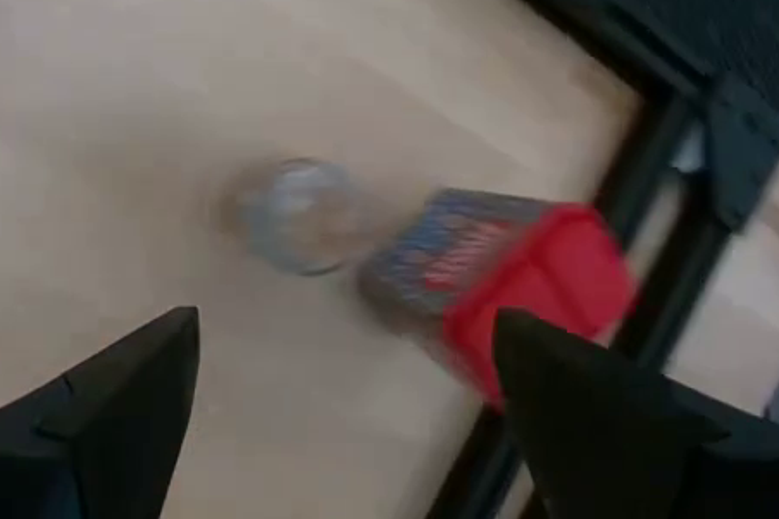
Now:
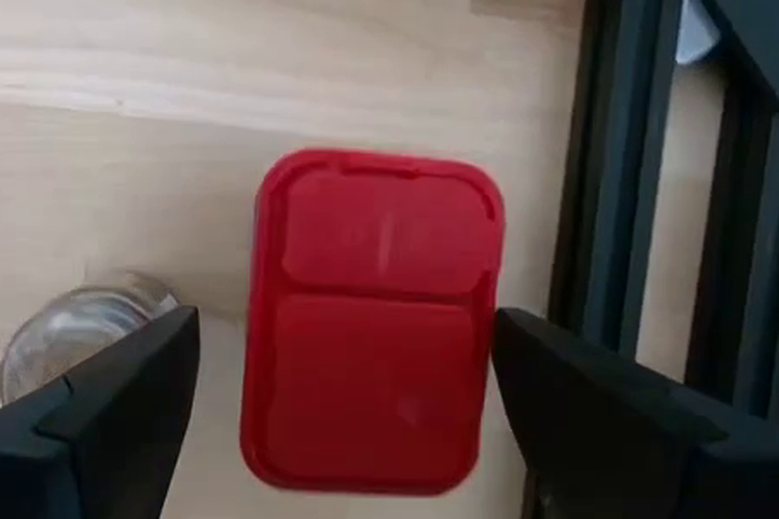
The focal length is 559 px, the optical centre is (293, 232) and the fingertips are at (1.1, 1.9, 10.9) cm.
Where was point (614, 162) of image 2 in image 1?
[621, 222]
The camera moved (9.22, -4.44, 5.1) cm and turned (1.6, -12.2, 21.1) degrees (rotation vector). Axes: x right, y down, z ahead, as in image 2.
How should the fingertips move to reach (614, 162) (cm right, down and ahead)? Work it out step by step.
Same point in image 1: (621, 222)
Lens distortion: small
Without the rotation = (621, 222) rotated by (-1.6, 12.2, -21.1) degrees = (774, 76)
Shift in x = 774 - 614 = 160 px
Pixels from centre = 774 - 293 = 481 px
Depth = (focal length * move right - pixels from centre * move ahead) / shift = (559 * 9.22 - 481 * 5.1) / 160 = (5153.98 - 2453.1) / 160 = 2700.88 / 160 = 16.9 cm
Right of the camera = (x - centre x) * depth / focal length = (614 - 293) * 16.9 / 559 = 9.7 cm
Down from the camera = (y - centre y) * depth / focal length = (162 - 232) * 16.9 / 559 = -2.1 cm
From the fingertips = (right, down, depth) - fingertips = (9.7, -2.1, 16.9) - (1.1, 1.9, 10.9) = (8.6, -4.0, 6.0) cm
Between the fingers? no
